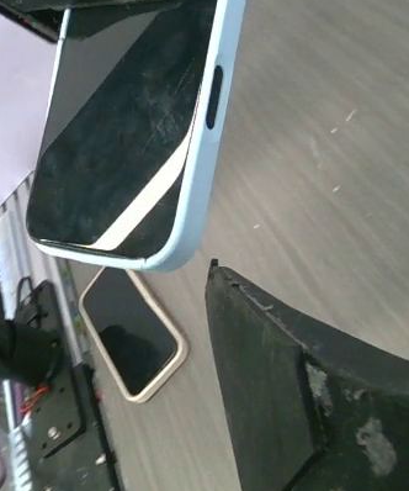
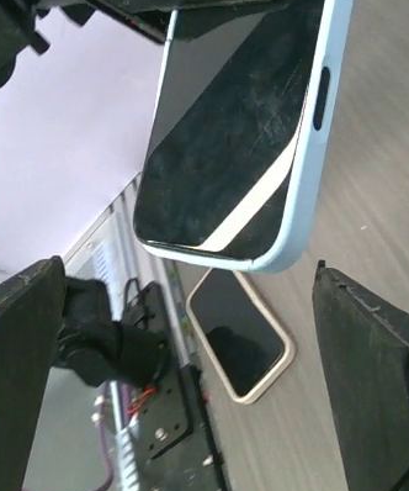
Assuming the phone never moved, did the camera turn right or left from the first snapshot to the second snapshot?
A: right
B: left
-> B: left
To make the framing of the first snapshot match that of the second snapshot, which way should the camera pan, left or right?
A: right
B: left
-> B: left
